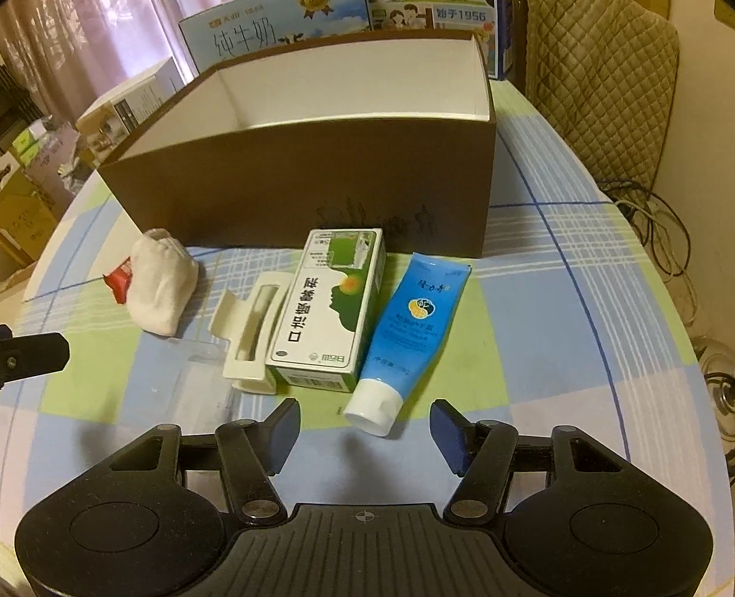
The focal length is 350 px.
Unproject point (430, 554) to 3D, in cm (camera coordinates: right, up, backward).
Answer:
(1.0, -3.9, -4.4)

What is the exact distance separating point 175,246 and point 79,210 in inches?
15.85

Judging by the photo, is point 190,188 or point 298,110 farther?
point 298,110

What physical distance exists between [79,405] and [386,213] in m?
0.321

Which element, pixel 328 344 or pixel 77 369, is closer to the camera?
pixel 328 344

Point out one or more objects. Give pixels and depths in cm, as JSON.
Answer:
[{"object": "worktop", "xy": [555, 325], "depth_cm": 21.8}, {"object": "brown box", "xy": [317, 173], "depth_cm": 22.5}, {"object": "blue tube", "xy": [407, 333], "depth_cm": 22.1}]

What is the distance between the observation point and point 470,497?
59mm

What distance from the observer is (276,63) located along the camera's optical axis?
36.9cm

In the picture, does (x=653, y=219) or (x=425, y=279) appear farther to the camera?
(x=653, y=219)

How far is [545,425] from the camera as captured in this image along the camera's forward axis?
0.181 metres

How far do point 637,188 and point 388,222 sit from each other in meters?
0.796

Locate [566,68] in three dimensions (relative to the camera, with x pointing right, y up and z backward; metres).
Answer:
(0.361, 0.428, -0.473)

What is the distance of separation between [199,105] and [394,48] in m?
0.247

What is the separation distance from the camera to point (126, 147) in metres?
0.274

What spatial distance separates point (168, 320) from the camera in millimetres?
255

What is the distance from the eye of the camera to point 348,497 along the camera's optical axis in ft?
0.583

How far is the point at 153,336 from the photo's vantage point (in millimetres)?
270

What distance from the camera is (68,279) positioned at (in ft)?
1.158
